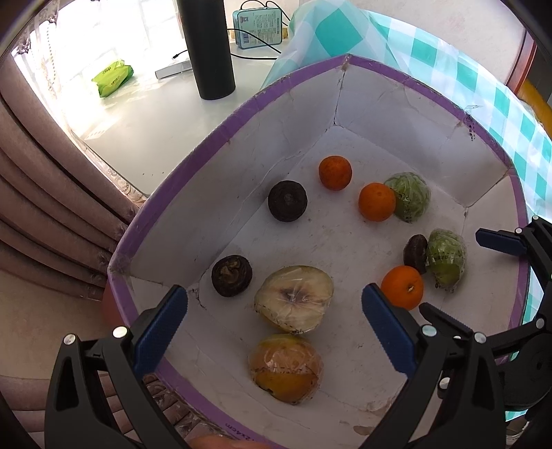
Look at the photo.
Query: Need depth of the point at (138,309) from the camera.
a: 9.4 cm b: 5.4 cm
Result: a
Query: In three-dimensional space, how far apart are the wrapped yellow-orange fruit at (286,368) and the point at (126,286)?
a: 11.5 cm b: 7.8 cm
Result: a
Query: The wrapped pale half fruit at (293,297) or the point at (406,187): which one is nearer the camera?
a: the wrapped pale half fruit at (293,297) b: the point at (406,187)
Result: a
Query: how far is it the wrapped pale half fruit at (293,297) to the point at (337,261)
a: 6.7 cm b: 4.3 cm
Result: a
